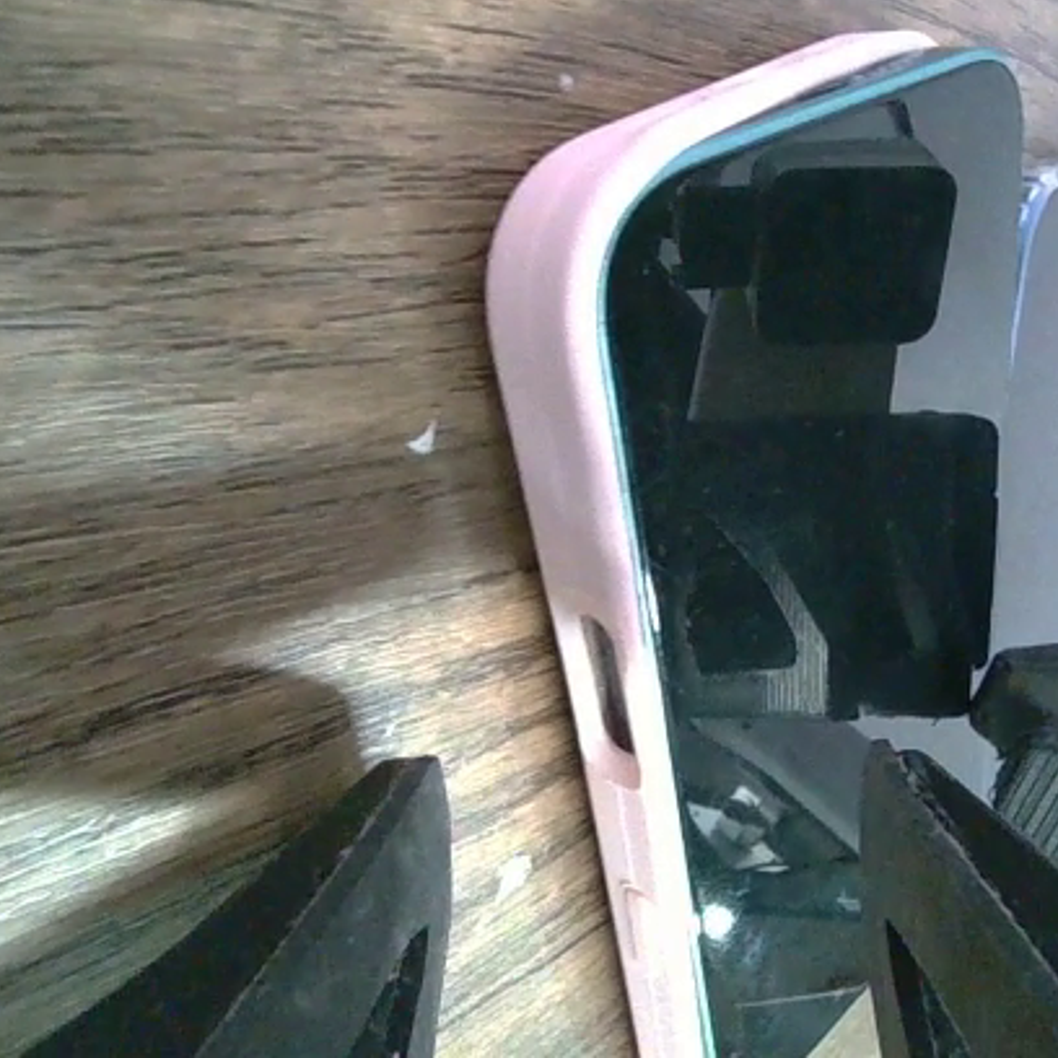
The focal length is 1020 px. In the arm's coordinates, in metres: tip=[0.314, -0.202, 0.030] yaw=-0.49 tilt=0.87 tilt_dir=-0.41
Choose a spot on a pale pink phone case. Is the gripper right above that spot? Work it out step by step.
Pale pink phone case: pixel (592, 551)
Going straight down, the gripper lands at: (495, 722)
Gap right in the picture: about 0.005 m
Gap up in the picture: about 0.023 m
Picture right, in the arm's axes = (cos(yaw), sin(yaw)) = (cos(-0.49), sin(-0.49)) = (0.882, -0.471)
Picture up, in the arm's axes = (-sin(yaw), cos(yaw)) = (0.471, 0.882)
Move = gap right * picture right + gap up * picture up = 0.005 * (0.882, -0.471) + 0.023 * (0.471, 0.882) = (0.015, 0.018) m
Goal = tip + move = (0.314, -0.202) + (0.015, 0.018) = (0.329, -0.184) m
Distance to move = sqrt(0.015^2 + 0.018^2) = 0.023 m
Lined up (within 0.02 m)? 0.023 >= 0.02, so no
